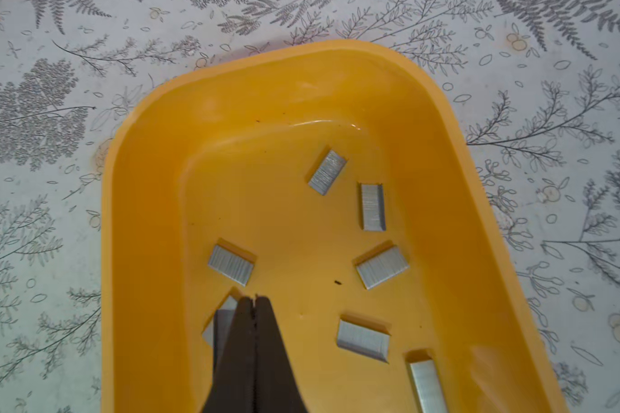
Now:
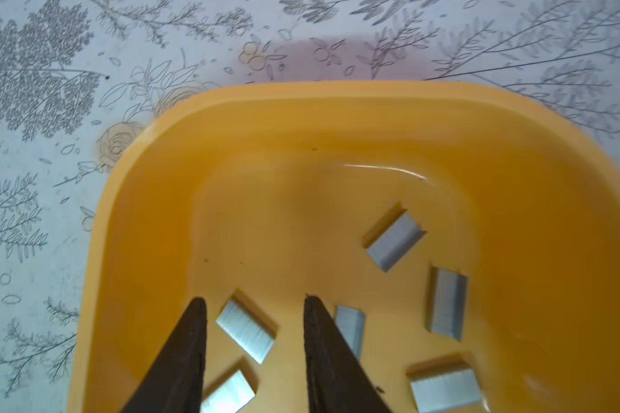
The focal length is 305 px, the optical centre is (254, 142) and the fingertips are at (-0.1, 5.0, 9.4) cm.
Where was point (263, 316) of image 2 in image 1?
[242, 252]
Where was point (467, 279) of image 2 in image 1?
[382, 186]
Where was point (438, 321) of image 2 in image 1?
[369, 221]
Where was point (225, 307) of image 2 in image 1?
[213, 252]
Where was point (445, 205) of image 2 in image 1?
[357, 138]
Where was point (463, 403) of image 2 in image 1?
[396, 274]
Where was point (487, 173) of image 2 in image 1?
[370, 101]
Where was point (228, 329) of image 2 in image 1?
[217, 268]
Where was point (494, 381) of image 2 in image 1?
[414, 252]
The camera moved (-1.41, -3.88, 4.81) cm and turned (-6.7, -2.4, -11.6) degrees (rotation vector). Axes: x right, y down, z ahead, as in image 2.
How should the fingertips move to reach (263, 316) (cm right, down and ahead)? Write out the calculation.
Same point in image 1: (242, 252)
Lens distortion: small
Corrected for the turn = (242, 252) rotated by (6.7, 2.4, 11.6) degrees = (237, 210)
Shift in y = 210 − 316 = -106 px
Pixels from centre = 210 − 142 = 68 px
Depth = (focal length × move down − pixels from centre × move ahead) / shift = (305 × (-3.88) − 68 × 4.81) / (-106) = (-1183.4 − 327.08) / (-106) = -1510.48 / (-106) = 14.2 cm
Right of the camera ≈ 0.4 cm
Down from the camera ≈ 7.6 cm
From the fingertips = (right, down, depth) − fingertips = (0.4, 7.6, 14.2) − (-0.1, 5.0, 9.4) = (0.5, 2.6, 4.8) cm
If I closed now, would that point be between the fingertips? no
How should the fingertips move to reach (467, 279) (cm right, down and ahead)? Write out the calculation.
Same point in image 1: (382, 186)
Lens distortion: small
Corrected for the turn = (382, 186) rotated by (6.7, 2.4, 11.6) degrees = (387, 177)
Shift in y = 177 − 279 = -102 px
Pixels from centre = 177 − 142 = 35 px
Depth = (focal length × move down − pixels from centre × move ahead) / shift = (305 × (-3.88) − 35 × 4.81) / (-102) = (-1183.4 − 168.35) / (-102) = -1351.75 / (-102) = 13.3 cm
Right of the camera ≈ 9.3 cm
Down from the camera ≈ 5.6 cm
From the fingertips = (right, down, depth) − fingertips = (9.3, 5.6, 13.3) − (-0.1, 5.0, 9.4) = (9.4, 0.6, 3.9) cm
If I closed now, would that point be between the fingertips? no
